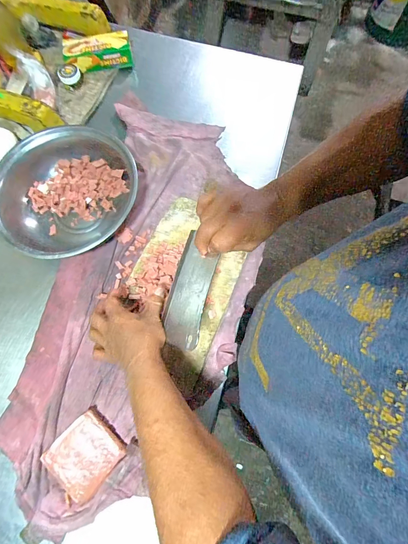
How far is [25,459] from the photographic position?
0.499 m

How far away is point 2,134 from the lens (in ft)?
1.996

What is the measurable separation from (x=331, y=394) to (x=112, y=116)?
705mm

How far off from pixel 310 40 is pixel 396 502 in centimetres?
192.0

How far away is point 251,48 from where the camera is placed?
5.868 feet

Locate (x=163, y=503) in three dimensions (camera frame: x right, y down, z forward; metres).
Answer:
(-0.036, 0.206, 0.272)

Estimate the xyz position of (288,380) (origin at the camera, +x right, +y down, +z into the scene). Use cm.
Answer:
(7.7, 9.8, 27.5)

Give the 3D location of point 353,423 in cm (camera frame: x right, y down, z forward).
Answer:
(9.1, 9.2, 18.6)

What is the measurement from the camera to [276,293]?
368 millimetres

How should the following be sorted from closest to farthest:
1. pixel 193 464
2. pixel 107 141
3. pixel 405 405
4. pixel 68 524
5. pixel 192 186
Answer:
1. pixel 405 405
2. pixel 193 464
3. pixel 68 524
4. pixel 107 141
5. pixel 192 186

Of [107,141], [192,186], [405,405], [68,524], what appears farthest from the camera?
[192,186]

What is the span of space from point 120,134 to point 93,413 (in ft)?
1.859

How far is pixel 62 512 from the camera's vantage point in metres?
0.474

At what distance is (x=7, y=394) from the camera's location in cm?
53.1

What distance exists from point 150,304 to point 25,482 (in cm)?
35.9

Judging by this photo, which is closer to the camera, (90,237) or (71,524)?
(71,524)

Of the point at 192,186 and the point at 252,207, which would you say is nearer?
the point at 252,207

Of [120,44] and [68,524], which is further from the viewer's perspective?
[120,44]

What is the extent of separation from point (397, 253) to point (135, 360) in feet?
1.017

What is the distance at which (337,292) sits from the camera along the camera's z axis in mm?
272

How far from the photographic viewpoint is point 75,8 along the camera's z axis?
664 millimetres

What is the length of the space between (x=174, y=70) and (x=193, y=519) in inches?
35.40

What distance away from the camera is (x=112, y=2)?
1376mm
